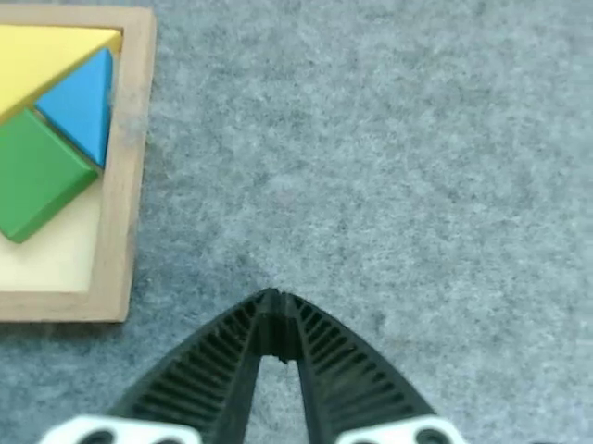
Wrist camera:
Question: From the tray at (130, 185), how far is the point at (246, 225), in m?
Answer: 0.042 m.

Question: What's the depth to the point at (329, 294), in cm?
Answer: 14.7 cm.

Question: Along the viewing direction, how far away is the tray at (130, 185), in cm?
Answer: 14.5 cm.

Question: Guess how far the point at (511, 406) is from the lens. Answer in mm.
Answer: 140 mm.

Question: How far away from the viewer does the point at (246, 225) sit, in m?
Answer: 0.151 m.

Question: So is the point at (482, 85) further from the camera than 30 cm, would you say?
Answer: No.

